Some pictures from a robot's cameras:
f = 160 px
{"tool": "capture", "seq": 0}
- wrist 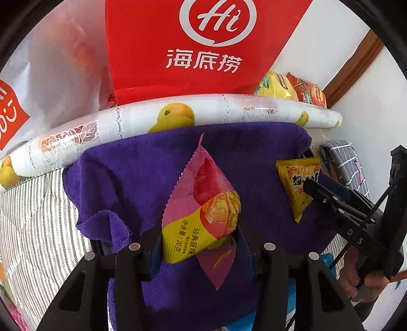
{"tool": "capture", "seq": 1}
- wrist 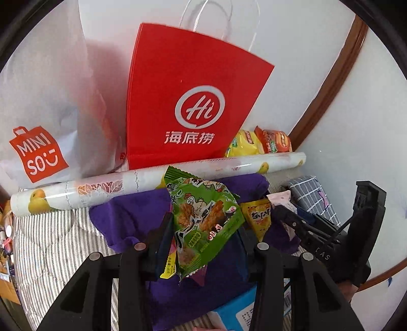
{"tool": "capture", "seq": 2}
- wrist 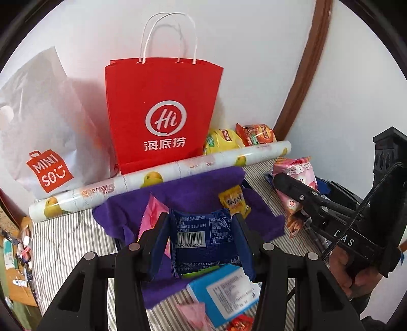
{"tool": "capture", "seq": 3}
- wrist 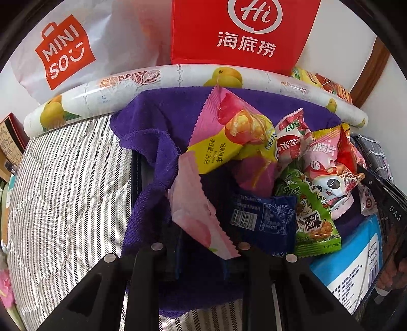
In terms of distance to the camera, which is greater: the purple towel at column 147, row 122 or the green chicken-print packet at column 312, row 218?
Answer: The purple towel
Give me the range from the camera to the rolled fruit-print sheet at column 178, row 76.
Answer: 15.6 cm
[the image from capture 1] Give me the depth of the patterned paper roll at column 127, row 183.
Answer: 22.5 cm
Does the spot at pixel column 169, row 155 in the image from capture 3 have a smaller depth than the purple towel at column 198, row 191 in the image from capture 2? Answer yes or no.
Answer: Yes
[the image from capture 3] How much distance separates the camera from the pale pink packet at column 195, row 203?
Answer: 7.3 cm
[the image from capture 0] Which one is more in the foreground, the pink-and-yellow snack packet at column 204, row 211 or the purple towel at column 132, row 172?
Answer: The pink-and-yellow snack packet
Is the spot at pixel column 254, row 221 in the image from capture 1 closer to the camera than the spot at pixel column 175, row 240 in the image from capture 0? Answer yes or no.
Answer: No
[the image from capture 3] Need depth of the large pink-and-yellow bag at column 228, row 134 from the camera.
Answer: 10.0 cm
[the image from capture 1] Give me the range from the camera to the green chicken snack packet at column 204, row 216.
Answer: 9.4 cm
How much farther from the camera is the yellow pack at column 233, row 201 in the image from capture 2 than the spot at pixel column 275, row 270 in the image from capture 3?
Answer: 26.8 cm
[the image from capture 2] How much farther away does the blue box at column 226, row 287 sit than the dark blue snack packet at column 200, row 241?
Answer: 8.5 cm
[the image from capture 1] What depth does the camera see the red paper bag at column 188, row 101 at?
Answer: 21.5 cm
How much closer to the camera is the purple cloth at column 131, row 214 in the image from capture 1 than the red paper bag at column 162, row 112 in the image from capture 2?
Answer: 4.3 cm
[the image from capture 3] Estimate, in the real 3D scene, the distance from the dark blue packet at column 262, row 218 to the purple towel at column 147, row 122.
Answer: 12.8 cm
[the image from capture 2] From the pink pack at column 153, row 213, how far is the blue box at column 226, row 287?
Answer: 17.0 cm
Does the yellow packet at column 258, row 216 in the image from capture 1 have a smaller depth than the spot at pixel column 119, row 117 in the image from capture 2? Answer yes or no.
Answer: No
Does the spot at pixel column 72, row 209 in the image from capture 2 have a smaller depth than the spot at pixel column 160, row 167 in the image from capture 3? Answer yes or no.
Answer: No
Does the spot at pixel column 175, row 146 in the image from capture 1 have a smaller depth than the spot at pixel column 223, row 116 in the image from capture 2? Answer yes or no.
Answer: Yes
